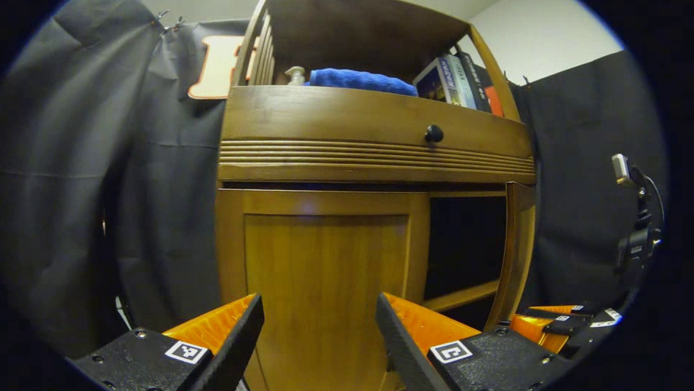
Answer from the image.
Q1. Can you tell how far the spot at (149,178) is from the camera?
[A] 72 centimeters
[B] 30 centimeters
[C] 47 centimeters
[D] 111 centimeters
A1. [C] 47 centimeters

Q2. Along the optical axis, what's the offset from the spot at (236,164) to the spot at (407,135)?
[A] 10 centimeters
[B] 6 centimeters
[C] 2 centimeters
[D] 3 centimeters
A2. [B] 6 centimeters

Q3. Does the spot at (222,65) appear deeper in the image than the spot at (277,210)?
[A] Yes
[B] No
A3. [A] Yes

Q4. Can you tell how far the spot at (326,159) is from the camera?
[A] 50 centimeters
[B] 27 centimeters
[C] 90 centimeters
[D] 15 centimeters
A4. [B] 27 centimeters

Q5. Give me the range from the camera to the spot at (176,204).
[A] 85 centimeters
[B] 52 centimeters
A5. [B] 52 centimeters

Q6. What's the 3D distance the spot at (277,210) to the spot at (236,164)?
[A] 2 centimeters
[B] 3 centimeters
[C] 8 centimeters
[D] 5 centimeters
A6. [C] 8 centimeters

